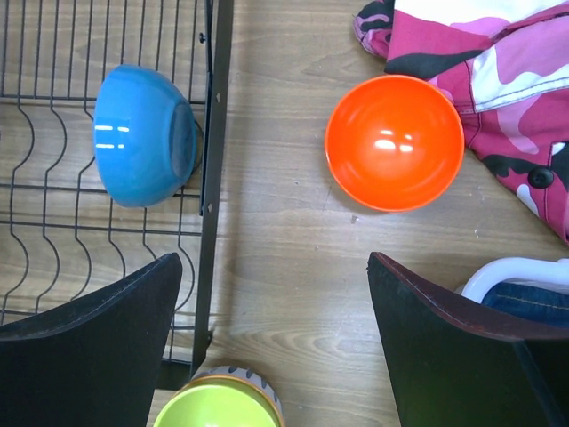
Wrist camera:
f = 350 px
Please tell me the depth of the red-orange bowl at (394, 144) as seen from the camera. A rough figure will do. 0.31 m
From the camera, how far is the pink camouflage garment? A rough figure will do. 0.26 m
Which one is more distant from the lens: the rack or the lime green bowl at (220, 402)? the rack
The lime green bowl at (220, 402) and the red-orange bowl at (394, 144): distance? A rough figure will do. 0.27 m
